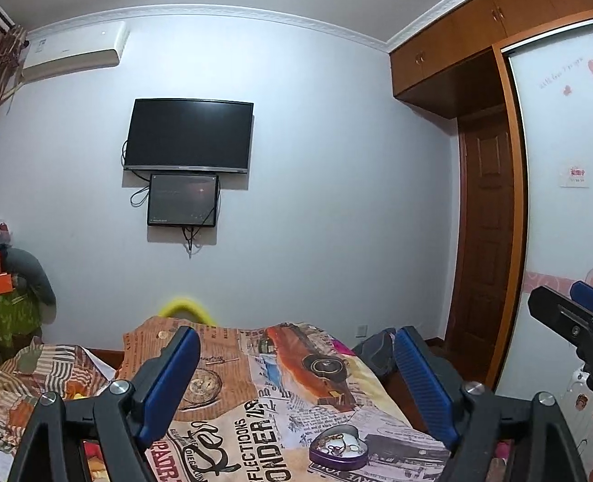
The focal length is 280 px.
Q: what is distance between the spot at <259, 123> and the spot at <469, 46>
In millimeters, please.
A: A string stretched from the spot at <259, 123> to the spot at <469, 46> would measure 1386 mm.
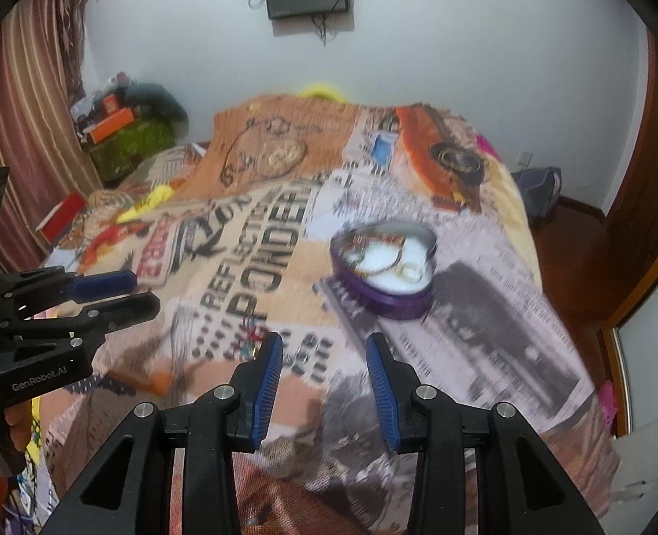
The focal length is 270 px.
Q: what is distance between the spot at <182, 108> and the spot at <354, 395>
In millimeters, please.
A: A string stretched from the spot at <182, 108> to the spot at <354, 395> would measure 1868 mm.
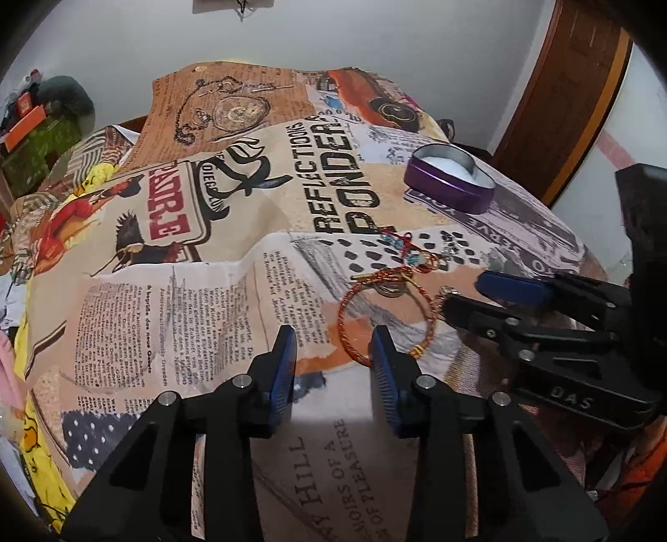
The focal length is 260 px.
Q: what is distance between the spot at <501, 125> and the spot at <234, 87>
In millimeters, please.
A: A string stretched from the spot at <501, 125> to the spot at <234, 87> would measure 2159 mm.
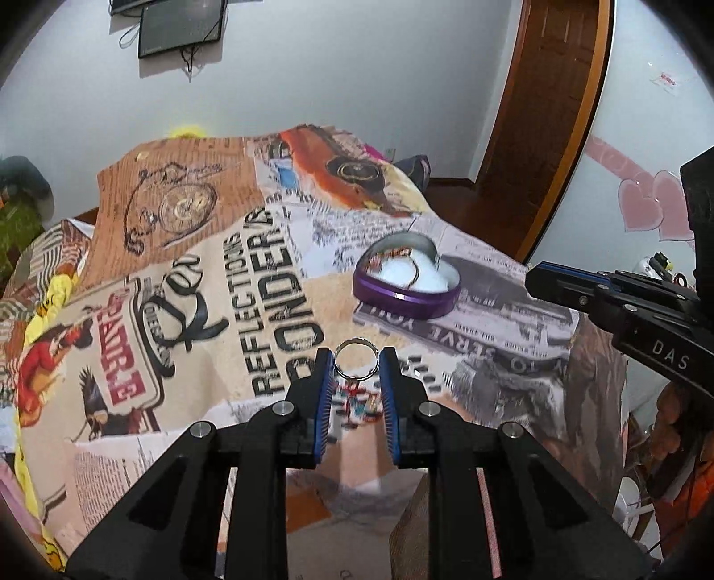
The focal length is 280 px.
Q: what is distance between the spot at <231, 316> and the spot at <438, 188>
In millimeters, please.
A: A string stretched from the spot at <231, 316> to the spot at <438, 188> would measure 2081 mm.
